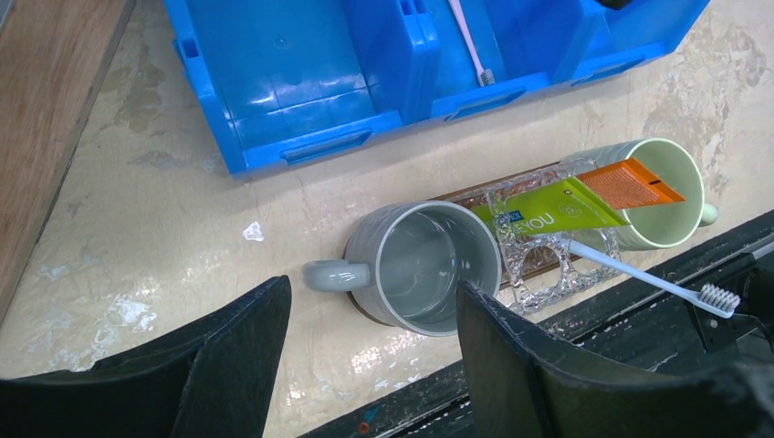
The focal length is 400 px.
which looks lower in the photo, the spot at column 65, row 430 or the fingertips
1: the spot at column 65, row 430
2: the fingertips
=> 1
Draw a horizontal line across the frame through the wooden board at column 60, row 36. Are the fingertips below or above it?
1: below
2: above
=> 1
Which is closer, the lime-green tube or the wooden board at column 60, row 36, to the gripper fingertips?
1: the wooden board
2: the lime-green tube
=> 2
